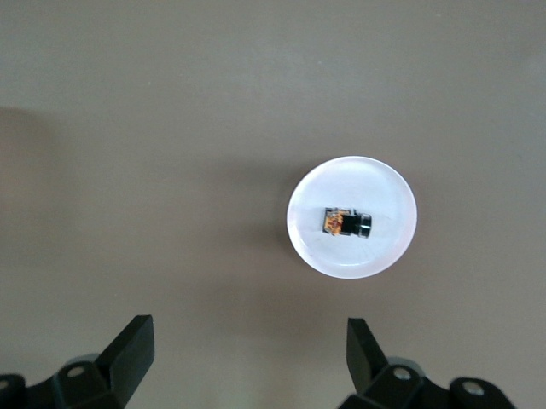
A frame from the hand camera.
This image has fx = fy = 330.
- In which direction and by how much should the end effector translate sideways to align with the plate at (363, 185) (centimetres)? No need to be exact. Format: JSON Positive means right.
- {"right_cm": 14}
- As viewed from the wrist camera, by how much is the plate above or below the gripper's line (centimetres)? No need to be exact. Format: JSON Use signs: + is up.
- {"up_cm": 5}
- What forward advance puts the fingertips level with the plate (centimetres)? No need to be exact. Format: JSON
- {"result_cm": 32}
